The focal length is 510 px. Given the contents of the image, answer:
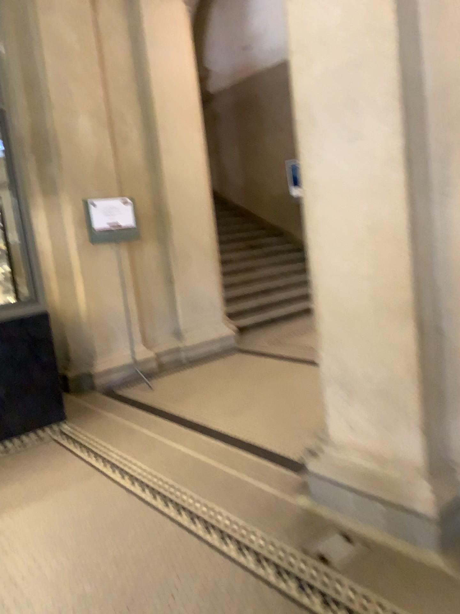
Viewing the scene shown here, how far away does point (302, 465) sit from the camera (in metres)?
3.00

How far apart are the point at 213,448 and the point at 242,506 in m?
0.77

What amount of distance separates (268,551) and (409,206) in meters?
1.57

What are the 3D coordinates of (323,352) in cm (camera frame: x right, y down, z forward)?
(44, 23, 245)

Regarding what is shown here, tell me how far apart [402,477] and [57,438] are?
2.67m

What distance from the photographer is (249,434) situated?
354 centimetres

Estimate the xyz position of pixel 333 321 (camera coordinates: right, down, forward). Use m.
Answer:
(0.47, 0.07, 2.36)

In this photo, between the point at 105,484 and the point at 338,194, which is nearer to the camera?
the point at 338,194

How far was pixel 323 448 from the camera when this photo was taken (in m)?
2.54

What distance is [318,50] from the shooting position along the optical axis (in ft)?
7.12

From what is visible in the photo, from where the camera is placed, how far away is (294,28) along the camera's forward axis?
227 centimetres

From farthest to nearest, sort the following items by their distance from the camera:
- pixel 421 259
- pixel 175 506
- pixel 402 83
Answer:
pixel 175 506, pixel 421 259, pixel 402 83

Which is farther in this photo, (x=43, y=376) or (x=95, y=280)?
(x=95, y=280)

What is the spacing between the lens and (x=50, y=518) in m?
2.75

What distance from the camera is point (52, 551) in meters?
2.43

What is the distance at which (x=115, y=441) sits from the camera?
371 cm

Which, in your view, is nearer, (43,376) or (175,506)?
(175,506)

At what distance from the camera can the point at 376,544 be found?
220 centimetres

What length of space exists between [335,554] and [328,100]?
75.2 inches

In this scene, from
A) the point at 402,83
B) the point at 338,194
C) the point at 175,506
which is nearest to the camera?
the point at 402,83

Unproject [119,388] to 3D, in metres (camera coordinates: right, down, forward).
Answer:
(-1.07, 0.80, 4.95)

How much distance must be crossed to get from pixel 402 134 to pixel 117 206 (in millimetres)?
3333

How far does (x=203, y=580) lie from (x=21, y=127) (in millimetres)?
3491
